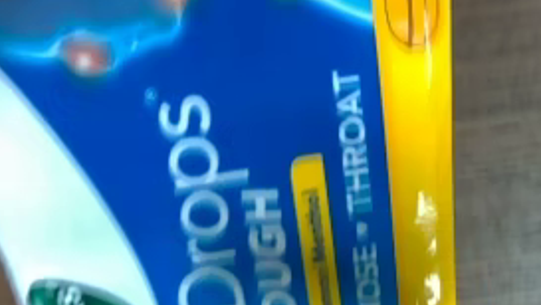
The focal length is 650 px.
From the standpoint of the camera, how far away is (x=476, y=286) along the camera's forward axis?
0.149 metres

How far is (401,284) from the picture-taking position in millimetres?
111

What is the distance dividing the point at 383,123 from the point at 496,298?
0.072m

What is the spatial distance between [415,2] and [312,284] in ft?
0.160

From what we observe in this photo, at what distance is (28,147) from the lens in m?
0.101

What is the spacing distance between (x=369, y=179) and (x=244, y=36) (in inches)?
1.18

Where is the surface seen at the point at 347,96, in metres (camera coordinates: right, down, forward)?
(0.012, -0.009, 0.100)

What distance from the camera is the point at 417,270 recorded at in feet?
0.363

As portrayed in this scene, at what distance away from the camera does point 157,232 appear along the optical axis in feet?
0.345

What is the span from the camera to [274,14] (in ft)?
0.319

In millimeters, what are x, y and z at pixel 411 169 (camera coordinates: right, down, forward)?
(23, 3, 104)

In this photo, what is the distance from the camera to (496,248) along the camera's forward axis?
0.146m

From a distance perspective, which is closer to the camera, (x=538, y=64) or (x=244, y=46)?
(x=244, y=46)

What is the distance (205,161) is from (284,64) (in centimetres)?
1.9

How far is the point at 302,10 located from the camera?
9.7cm

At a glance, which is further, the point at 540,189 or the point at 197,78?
the point at 540,189

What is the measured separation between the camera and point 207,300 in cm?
10.9

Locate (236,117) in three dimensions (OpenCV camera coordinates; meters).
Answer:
(-0.005, -0.005, 0.101)

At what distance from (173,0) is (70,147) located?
2.7cm

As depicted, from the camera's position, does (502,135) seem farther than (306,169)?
Yes

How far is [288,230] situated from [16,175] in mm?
44
